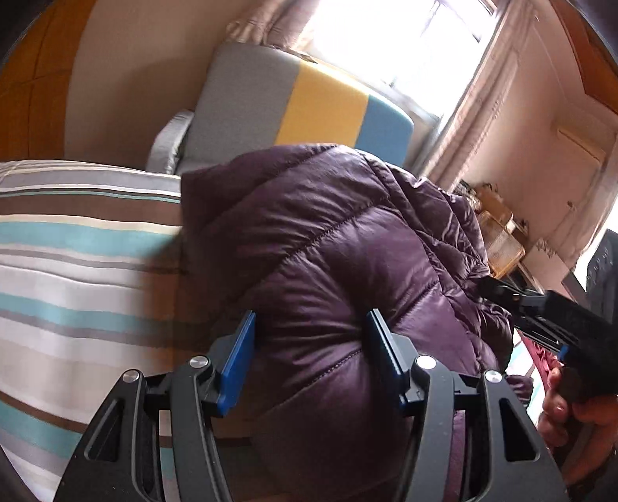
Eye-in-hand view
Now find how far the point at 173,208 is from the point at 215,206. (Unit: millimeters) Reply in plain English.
The direct distance between the point at 215,206 and the point at 173,208 works out to 139 millimetres.
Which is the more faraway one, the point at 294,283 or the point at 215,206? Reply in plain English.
Between the point at 215,206 and the point at 294,283, the one that lies farther from the camera is the point at 215,206.
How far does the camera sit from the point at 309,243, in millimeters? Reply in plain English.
From where the picture was taken, the point at 309,243 is about 134 millimetres away.
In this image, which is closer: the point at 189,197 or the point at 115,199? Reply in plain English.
Of the point at 189,197 and the point at 115,199, the one in front from the camera's view is the point at 189,197.
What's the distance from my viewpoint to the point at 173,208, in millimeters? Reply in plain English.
Along the camera's viewing axis, the point at 173,208 is 257 millimetres out.
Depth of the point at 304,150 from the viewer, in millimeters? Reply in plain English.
Judging by eye, the point at 304,150 is 175 millimetres from the camera.
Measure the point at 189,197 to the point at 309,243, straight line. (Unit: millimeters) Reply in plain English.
The point at 189,197 and the point at 309,243 are 109 millimetres apart.
